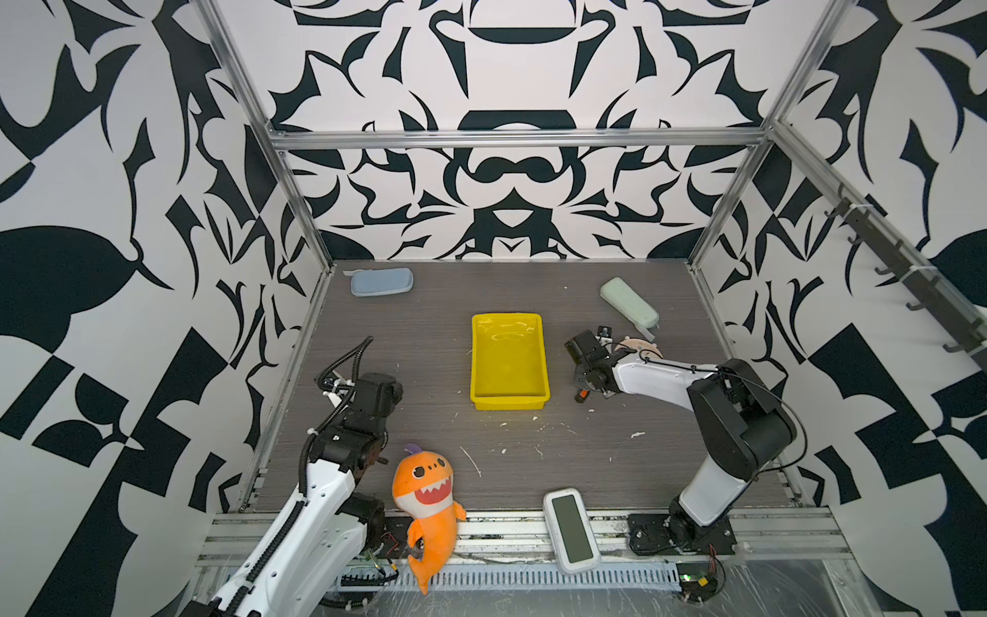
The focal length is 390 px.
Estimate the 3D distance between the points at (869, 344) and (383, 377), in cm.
87.1
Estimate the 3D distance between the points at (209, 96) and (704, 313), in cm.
132.3
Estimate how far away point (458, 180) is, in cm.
106.2
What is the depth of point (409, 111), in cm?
92.1
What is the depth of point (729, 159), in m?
1.016
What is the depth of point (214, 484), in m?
0.780
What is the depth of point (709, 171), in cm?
104.2
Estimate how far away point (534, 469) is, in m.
0.842
